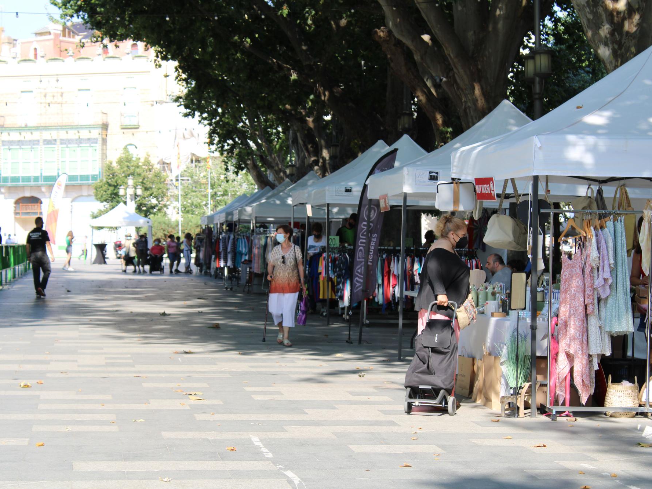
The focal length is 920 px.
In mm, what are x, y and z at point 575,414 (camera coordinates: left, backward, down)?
(-2297, -8503, 1569)

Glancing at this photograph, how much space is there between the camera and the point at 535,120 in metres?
8.99

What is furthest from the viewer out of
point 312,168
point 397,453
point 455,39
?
point 312,168

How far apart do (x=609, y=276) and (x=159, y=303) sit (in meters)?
14.7

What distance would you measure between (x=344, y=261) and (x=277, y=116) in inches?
514

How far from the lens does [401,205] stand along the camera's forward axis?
16689mm

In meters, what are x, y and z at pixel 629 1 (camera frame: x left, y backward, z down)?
(-3.79, -11.54, -3.04)

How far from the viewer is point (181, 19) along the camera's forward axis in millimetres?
23870

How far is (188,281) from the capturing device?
105 feet

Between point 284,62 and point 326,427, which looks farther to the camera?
point 284,62

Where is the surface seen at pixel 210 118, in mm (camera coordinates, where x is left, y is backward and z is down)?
(4481, -35744, -4894)

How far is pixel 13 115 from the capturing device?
7796 centimetres

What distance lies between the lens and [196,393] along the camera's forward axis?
9.08 m

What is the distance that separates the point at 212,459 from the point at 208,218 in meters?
32.2

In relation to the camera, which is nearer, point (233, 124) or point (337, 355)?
point (337, 355)

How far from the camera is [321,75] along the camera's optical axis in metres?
23.8

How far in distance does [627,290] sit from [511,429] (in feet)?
5.38

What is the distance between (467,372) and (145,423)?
3.55 meters

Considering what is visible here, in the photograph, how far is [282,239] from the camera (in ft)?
43.8

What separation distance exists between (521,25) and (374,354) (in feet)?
24.1

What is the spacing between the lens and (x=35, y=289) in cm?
2318

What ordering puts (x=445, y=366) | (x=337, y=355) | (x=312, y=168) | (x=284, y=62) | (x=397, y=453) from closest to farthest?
(x=397, y=453), (x=445, y=366), (x=337, y=355), (x=284, y=62), (x=312, y=168)

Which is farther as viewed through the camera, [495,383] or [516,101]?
[516,101]
